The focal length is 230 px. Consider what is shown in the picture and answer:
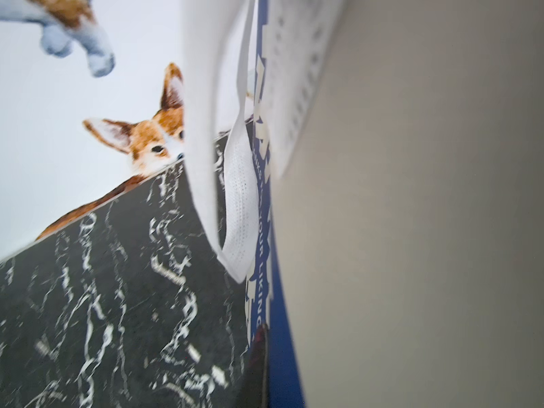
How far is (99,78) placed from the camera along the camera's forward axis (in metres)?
0.264

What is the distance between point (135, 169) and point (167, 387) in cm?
28.4

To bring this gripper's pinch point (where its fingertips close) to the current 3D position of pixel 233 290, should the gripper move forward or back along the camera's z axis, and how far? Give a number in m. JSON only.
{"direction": "forward", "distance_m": 0.159}

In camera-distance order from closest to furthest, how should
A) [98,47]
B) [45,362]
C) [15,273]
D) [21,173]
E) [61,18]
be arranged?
1. [61,18]
2. [98,47]
3. [45,362]
4. [21,173]
5. [15,273]

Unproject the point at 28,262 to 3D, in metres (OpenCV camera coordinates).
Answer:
(-0.363, 0.081, 0.340)

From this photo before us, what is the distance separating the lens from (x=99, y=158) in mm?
329

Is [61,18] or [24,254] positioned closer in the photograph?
[61,18]

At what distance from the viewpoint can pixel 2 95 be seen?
0.240m

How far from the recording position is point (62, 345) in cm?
27.2

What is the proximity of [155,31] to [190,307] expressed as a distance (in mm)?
288

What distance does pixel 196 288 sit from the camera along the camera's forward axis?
26.4 centimetres

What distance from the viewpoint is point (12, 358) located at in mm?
280

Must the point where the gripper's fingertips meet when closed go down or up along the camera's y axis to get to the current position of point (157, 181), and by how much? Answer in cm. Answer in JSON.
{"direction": "up", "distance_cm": 8.4}

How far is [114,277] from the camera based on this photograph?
0.296 metres

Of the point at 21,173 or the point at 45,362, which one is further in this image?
the point at 21,173

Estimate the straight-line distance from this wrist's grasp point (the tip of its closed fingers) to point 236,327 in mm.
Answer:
162

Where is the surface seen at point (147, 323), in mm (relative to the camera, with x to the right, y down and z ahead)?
(-143, 128, 260)

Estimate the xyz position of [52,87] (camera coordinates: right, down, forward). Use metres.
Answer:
(-0.240, -0.119, 0.252)

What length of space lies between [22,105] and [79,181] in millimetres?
113

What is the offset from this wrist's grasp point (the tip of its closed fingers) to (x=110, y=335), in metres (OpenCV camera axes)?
(-0.190, 0.091, 0.170)

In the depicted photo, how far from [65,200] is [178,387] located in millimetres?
310

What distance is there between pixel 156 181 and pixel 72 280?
0.165m

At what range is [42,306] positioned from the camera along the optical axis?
0.302m

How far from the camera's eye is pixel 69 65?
0.804 ft

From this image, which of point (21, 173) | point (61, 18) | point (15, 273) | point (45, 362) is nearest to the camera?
point (61, 18)

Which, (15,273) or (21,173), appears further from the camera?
(15,273)

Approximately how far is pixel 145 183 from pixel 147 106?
0.106m
